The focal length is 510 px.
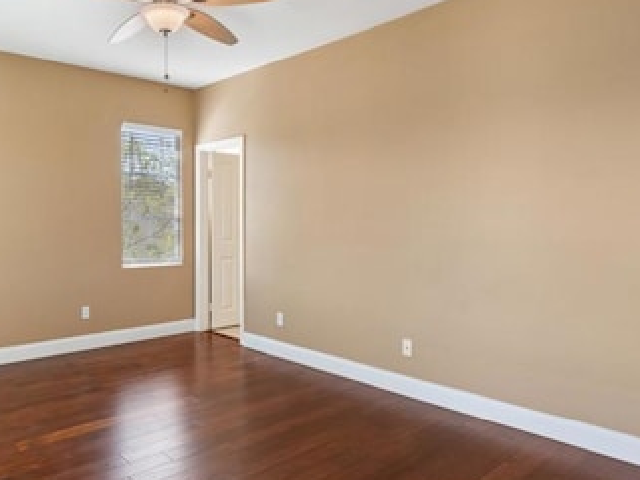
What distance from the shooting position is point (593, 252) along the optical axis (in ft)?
10.2

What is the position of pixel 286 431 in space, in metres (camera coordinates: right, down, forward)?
(-0.23, 1.17, 3.16)

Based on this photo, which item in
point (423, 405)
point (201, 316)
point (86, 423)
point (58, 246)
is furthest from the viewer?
point (201, 316)

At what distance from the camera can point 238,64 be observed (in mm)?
4781

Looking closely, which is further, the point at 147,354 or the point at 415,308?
the point at 147,354

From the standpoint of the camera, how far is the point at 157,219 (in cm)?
539

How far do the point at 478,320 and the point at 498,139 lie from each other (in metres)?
1.18

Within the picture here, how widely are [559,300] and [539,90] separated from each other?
4.13ft

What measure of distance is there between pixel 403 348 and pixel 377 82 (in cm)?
205

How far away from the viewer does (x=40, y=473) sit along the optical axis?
2.46 metres

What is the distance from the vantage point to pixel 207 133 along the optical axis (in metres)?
5.53

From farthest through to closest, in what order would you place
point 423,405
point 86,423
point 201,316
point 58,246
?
point 201,316 → point 58,246 → point 423,405 → point 86,423

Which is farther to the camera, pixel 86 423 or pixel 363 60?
pixel 363 60

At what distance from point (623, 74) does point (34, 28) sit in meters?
3.93

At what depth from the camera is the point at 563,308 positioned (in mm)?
3229

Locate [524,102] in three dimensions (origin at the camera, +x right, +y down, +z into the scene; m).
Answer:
(1.22, -0.85, 3.34)

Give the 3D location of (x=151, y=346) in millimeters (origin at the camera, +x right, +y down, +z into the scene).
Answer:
(-1731, 1076, 5002)

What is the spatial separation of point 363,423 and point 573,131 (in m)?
2.15

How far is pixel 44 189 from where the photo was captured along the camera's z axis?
14.6 ft

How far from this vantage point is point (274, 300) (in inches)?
193

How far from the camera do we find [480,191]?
3553mm

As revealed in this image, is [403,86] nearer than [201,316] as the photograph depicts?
Yes

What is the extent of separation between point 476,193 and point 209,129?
10.2 feet
